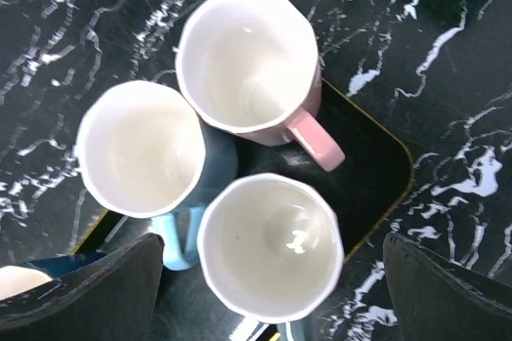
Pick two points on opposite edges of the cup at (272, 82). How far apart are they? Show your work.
Actual span ≈ 7.6 cm
Opposite edges: (190, 103), (319, 71)
Apparent span = sqrt((319 - 190)^2 + (103 - 71)^2) = 133 px
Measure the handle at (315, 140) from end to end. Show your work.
Actual span ≈ 3.9 cm
Opposite edges: (294, 117), (338, 165)
Apparent span = sqrt((338 - 294)^2 + (165 - 117)^2) = 65 px
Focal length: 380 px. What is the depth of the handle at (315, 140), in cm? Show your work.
Depth = focal length * actual span / apparent span = 380 * 3.9 / 65 = 22.8 cm
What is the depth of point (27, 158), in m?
0.373
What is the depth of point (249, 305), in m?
0.219
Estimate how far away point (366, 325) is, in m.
0.319
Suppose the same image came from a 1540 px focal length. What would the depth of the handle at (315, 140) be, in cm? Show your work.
Depth = focal length * actual span / apparent span = 1540 * 3.9 / 65 = 92.4 cm
